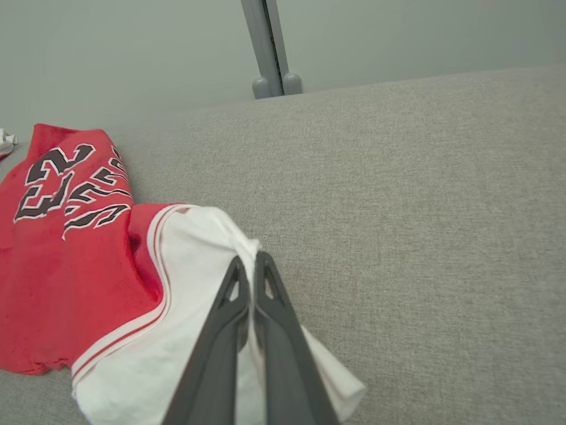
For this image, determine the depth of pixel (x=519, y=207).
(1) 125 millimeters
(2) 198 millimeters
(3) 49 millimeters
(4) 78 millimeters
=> (2) 198 millimeters
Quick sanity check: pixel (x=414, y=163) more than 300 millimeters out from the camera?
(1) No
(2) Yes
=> (1) No
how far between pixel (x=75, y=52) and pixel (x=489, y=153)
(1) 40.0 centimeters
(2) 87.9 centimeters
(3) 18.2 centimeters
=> (2) 87.9 centimeters
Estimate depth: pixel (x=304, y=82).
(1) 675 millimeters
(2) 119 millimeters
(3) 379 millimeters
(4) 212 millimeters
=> (1) 675 millimeters
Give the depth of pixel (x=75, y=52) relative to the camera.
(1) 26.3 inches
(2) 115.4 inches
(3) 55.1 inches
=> (1) 26.3 inches
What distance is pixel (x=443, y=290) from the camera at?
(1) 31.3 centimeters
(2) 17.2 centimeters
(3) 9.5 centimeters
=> (2) 17.2 centimeters
